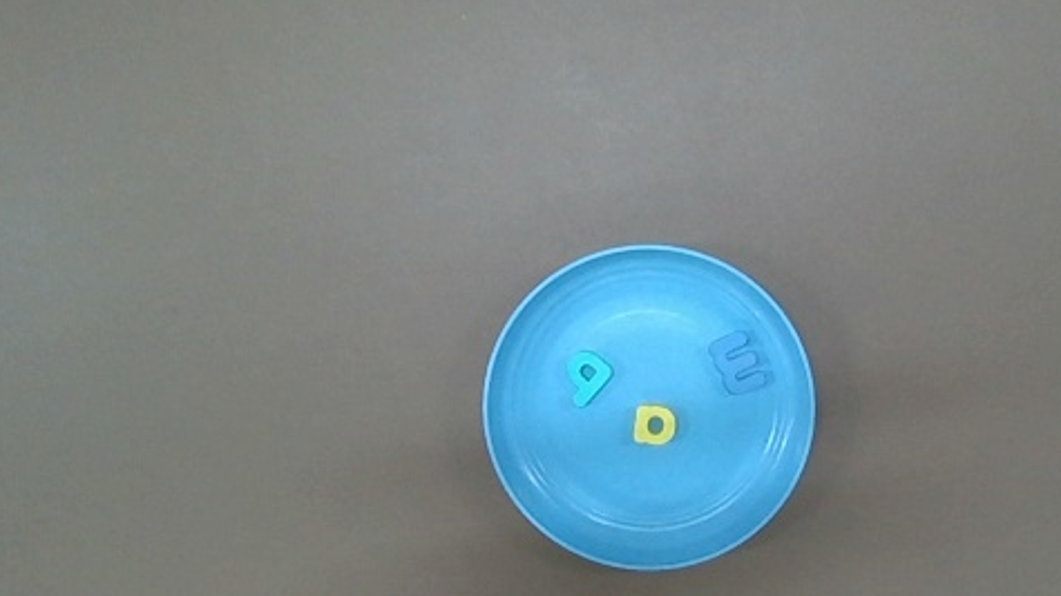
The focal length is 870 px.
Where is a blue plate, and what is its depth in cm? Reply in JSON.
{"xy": [651, 396], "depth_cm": 53.2}
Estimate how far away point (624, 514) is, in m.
0.54
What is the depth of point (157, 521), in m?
0.55
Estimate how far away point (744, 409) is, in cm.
53.2
